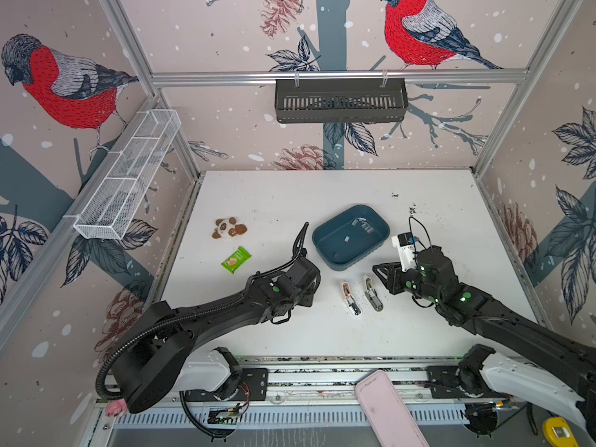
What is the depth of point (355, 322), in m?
0.851
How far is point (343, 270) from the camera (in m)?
0.938
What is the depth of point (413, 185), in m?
1.186
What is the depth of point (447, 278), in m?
0.616
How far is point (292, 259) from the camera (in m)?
0.682
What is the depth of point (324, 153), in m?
1.217
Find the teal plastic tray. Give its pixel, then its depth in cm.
(354, 233), 104.1 cm
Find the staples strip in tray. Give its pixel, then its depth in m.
(363, 221), 1.063 m
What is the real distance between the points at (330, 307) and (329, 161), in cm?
60.2
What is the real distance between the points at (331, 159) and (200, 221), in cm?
56.3
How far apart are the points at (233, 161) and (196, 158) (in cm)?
15.2
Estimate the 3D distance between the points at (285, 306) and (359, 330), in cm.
32.0
